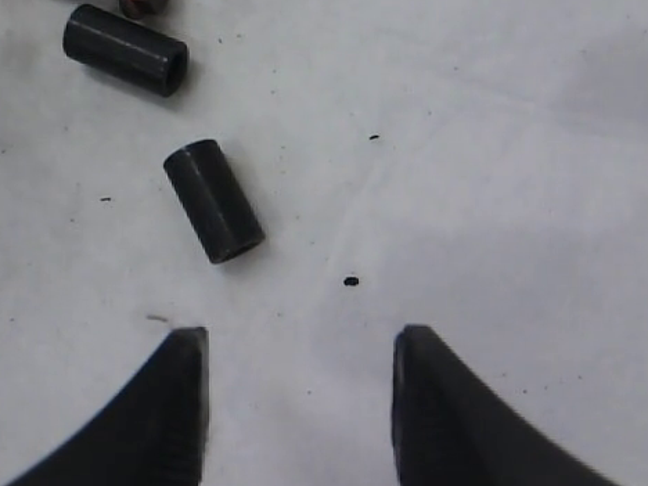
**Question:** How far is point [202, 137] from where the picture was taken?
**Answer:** About 21.4 cm

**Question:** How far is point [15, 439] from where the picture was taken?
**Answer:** About 21.3 cm

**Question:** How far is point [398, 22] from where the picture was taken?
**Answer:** About 21.3 cm

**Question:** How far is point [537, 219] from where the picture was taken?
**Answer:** About 20.9 cm

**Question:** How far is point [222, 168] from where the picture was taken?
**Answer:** About 20.1 cm

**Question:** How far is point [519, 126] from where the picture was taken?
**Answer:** About 21.0 cm

